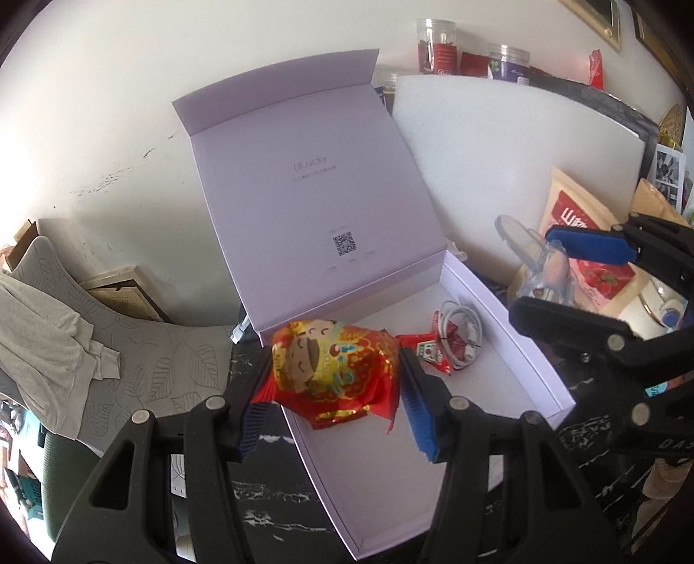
**Question:** What distance separates the spot at (446, 421) from the camera?
**Answer:** 6.9 cm or so.

**Question:** If you measured from the camera, would the spot at (186, 397) or the spot at (414, 79) be closer?
**Answer:** Should be the spot at (414, 79).

**Question:** Distance of the spot at (232, 231) from camera < 40 cm?
**Answer:** Yes

**Question:** Let me know the depth of the spot at (399, 194).
**Answer:** I'd estimate 26.6 cm.

**Question:** What distance separates the spot at (474, 189) from the camera?
**Answer:** The depth is 25.0 cm.

